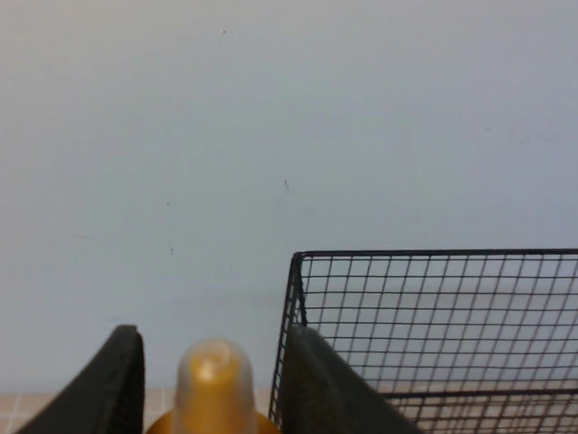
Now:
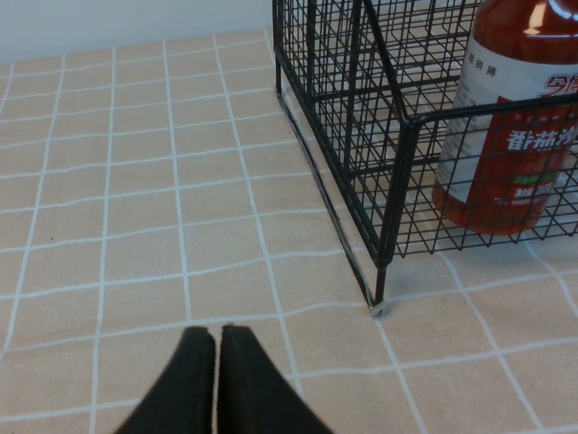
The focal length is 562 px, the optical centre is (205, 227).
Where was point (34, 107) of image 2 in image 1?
out of view
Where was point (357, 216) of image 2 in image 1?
out of view
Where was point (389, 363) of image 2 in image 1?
out of view
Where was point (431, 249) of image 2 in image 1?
out of view
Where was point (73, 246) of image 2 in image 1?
out of view
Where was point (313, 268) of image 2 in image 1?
out of view
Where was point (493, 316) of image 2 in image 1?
out of view
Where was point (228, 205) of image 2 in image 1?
out of view
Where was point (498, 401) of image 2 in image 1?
out of view
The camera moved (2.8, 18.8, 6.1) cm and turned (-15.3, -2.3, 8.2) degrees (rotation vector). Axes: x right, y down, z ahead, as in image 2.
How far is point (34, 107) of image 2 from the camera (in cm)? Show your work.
Same point in image 1: out of view, so can't triangulate
Depth by eye ≈ 50.2 cm
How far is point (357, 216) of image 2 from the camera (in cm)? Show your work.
Same point in image 1: out of view, so can't triangulate
Depth by eye ≈ 33.9 cm
